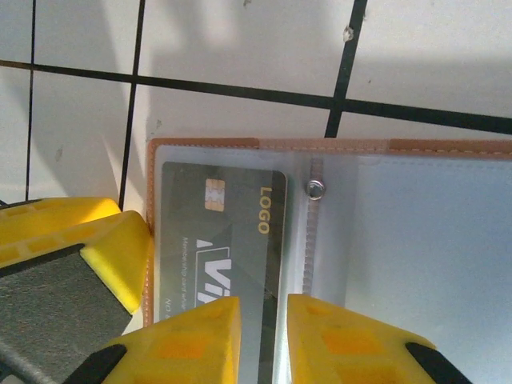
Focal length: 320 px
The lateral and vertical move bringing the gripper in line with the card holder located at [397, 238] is 0.040 m to the right and 0.020 m up.
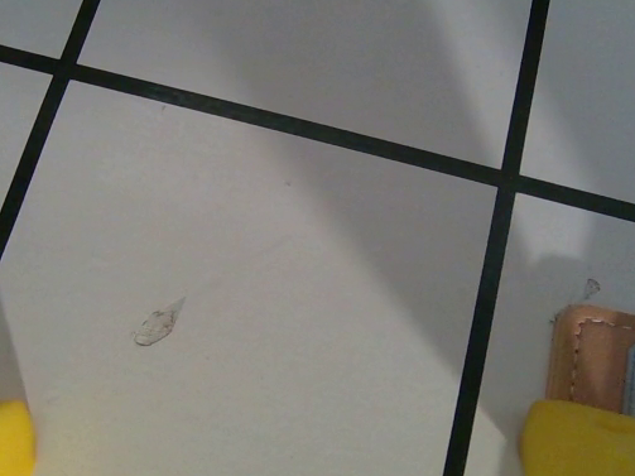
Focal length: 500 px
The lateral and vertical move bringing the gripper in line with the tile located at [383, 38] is 0.024 m to the right and 0.064 m up.
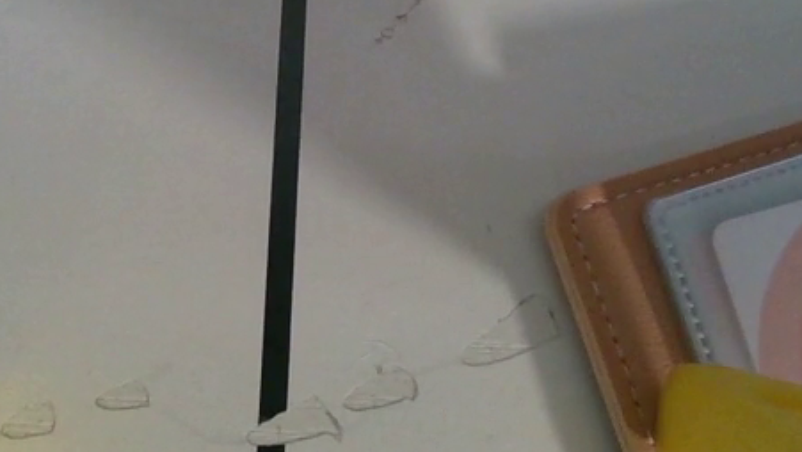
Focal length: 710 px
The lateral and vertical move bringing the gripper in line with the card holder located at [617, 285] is 0.046 m to the right and 0.007 m up.
